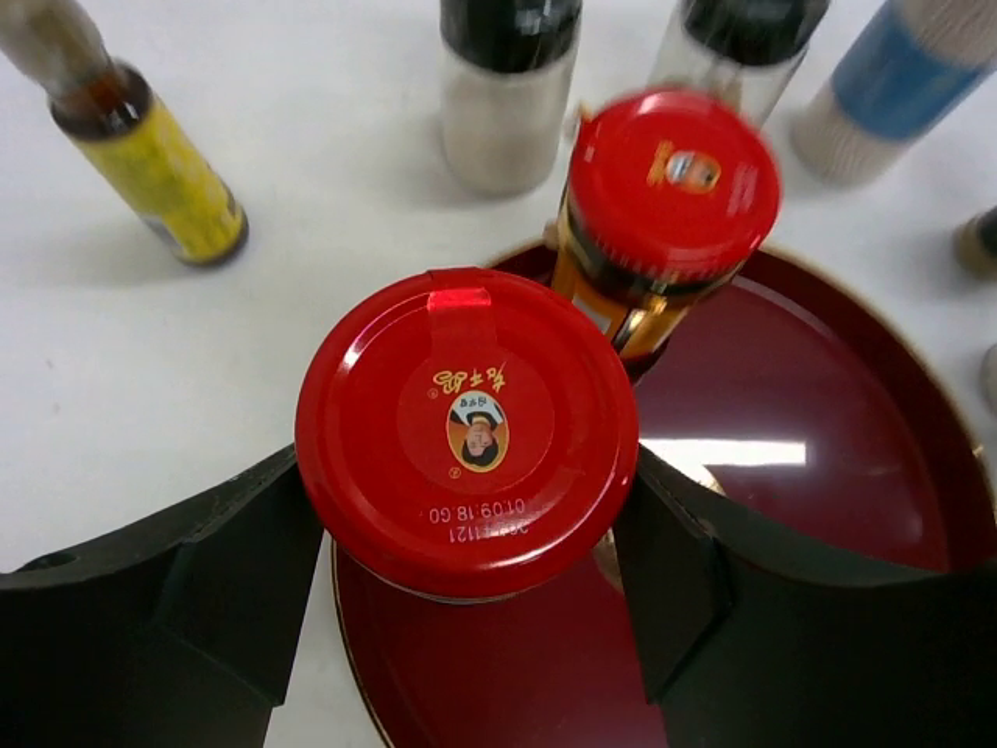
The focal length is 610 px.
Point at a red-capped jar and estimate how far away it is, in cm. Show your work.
Position in the image: (465, 429)
Opposite edges: (346, 315), (585, 554)
Apparent size = sqrt((585 - 346)^2 + (554 - 315)^2) = 338 px
Real size ≈ 6.5 cm
Depth = focal length * real size / apparent size = 610 * 6.5 / 338 = 11.7 cm
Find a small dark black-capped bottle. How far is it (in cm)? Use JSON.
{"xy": [507, 47], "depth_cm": 24.4}
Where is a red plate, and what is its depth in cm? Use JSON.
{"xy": [821, 427], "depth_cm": 30.4}
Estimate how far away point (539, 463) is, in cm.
11.4
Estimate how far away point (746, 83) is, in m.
0.270
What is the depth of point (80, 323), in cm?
31.2
